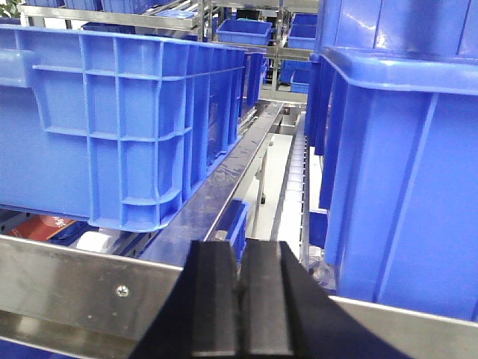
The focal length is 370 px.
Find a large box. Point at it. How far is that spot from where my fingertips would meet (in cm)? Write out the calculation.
Where the fingertips would meet: at (238, 259), depth ≈ 12.0 cm
Large box: at (134, 120), depth ≈ 29.4 cm
Ahead = object depth − fingertip depth = 29.4 − 12.0 = 17.4 cm
Right of the fingertips ≈ -8.3 cm
Down from the fingertips ≈ -6.8 cm
Total distance = √(ahead² + right² + down²) = √(17.4² + (-8.3)² + (-6.8)²) = 20.4 cm
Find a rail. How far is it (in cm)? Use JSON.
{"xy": [68, 285], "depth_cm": 26.2}
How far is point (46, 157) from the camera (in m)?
0.319
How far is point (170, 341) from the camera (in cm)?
7.0
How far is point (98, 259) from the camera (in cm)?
25.7
